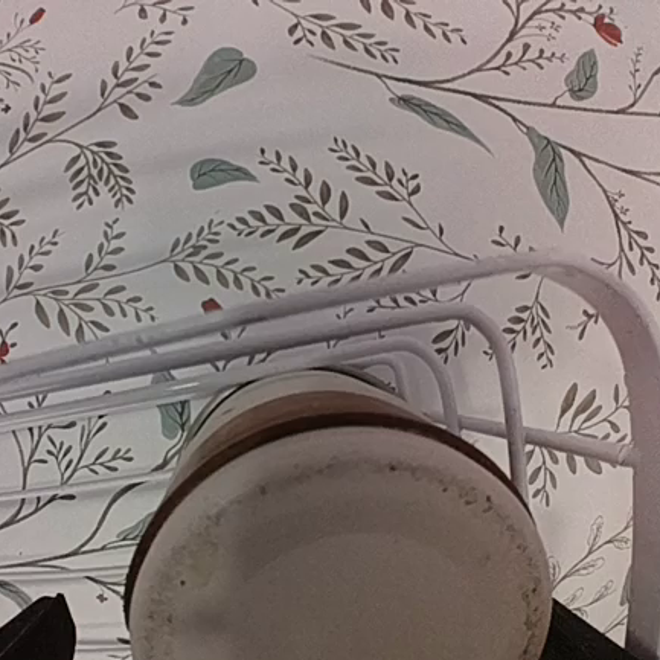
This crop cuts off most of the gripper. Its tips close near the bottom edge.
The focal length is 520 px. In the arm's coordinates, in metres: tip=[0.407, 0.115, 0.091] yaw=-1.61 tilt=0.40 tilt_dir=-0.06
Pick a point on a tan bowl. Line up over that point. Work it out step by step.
Tan bowl: pixel (337, 570)
Where the gripper would land: (287, 628)
Offset right in the image ≈ 0.006 m
Offset up in the image ≈ 0.026 m
Image right, in the arm's axes = (cos(yaw), sin(yaw)) = (cos(-1.61), sin(-1.61)) = (-0.039, -0.999)
Image up, in the arm's axes = (-sin(yaw), cos(yaw)) = (0.999, -0.039)
Move = offset right × image right + offset up × image up = 0.006 × (-0.039, -0.999) + 0.026 × (0.999, -0.039) = (0.026, -0.007) m
Target = tip + move = (0.407, 0.115) + (0.026, -0.007) = (0.433, 0.108) m
Length of the move = √(0.026² + (-0.007)²) = 0.027 m
Lined up before the move (within 0.02 m)? 0.027 ≥ 0.02, so no
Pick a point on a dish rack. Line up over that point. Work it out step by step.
Dish rack: pixel (118, 358)
Where the gripper would land: (287, 628)
Offset right in the image ≈ -0.056 m
Offset up in the image ≈ 0.052 m
Image right, in the arm's axes = (cos(yaw), sin(yaw)) = (cos(-1.61), sin(-1.61)) = (-0.039, -0.999)
Image up, in the arm's axes = (-sin(yaw), cos(yaw)) = (0.999, -0.039)
Move = offset right × image right + offset up × image up = -0.056 × (-0.039, -0.999) + 0.052 × (0.999, -0.039) = (0.054, 0.054) m
Target = tip + move = (0.407, 0.115) + (0.054, 0.054) = (0.461, 0.169) m
Length of the move = √(0.054² + 0.054²) = 0.076 m
Lined up before the move (within 0.02 m)? 0.076 ≥ 0.02, so no
